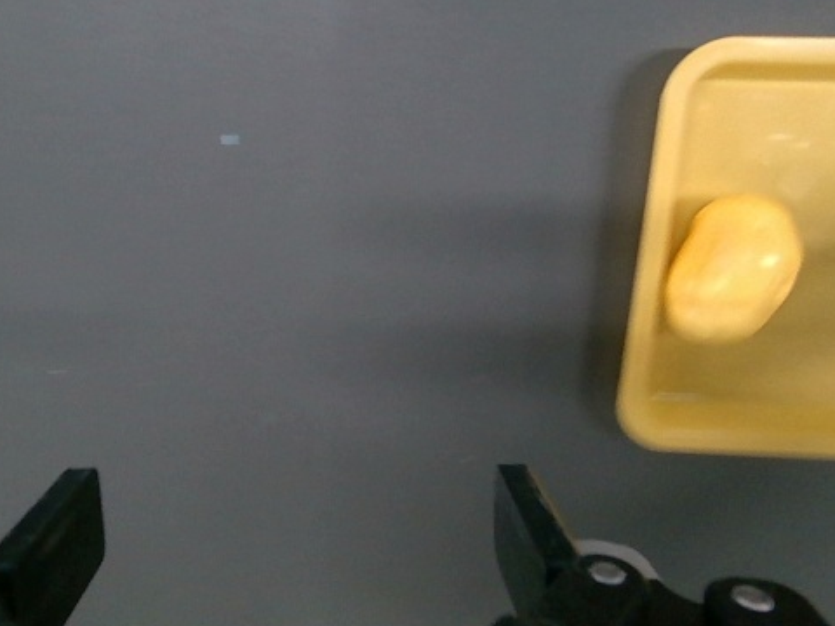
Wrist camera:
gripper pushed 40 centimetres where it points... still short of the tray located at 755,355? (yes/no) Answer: No
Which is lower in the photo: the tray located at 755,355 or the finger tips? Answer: The finger tips
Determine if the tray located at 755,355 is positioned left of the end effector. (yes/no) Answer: No
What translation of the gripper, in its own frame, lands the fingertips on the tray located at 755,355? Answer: 28.9 centimetres right, 3.0 centimetres down and 28.7 centimetres forward
